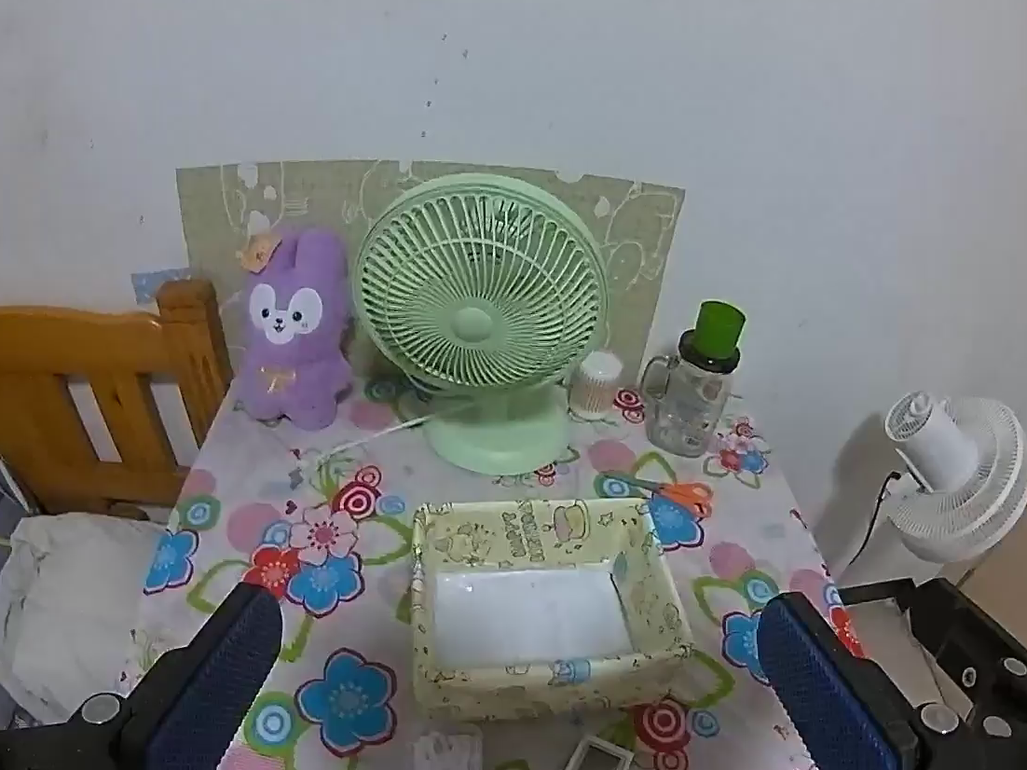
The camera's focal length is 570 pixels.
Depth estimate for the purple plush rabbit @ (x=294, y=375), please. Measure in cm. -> 60.7 centimetres
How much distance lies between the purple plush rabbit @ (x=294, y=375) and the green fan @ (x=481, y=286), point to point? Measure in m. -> 0.286 metres
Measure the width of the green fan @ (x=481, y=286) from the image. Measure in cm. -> 21.4 centimetres
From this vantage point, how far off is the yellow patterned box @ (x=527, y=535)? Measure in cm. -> 48.6 centimetres
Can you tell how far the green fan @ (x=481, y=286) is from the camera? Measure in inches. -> 17.0 inches
